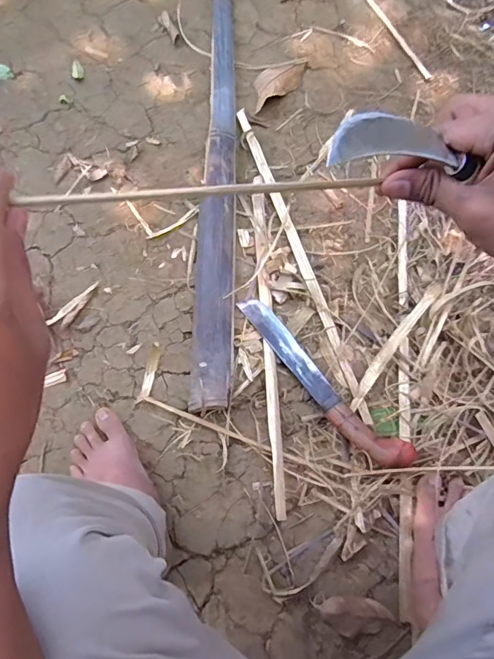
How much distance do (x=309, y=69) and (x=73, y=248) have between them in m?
0.63

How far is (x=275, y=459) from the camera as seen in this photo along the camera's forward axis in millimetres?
707

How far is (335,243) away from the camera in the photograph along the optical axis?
0.84m

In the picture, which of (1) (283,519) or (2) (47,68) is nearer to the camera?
(1) (283,519)

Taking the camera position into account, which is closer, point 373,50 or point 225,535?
point 225,535

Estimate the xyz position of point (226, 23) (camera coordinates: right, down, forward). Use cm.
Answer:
(-4.6, -67.4, 105.2)

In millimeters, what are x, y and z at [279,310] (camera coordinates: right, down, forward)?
(54, -32, 788)

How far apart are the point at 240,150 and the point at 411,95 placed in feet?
1.23

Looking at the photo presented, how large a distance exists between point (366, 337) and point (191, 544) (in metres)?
0.41

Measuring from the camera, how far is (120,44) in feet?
3.54

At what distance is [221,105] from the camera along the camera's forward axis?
95.1cm

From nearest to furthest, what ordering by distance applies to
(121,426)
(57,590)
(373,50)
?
(57,590) < (121,426) < (373,50)

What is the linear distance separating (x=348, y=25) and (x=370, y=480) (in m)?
0.98

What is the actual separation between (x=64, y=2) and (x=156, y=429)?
42.25 inches

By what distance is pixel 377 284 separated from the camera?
0.80 m

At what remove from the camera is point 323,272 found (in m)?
0.81

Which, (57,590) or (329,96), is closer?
(57,590)

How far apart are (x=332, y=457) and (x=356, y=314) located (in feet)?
0.76

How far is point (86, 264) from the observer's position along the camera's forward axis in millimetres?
858

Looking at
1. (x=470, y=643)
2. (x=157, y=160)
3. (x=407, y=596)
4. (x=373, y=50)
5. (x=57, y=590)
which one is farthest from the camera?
(x=373, y=50)

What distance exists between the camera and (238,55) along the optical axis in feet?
3.48

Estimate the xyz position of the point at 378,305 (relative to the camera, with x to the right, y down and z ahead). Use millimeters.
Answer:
(215, -40, 777)

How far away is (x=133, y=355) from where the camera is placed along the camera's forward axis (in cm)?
77.7
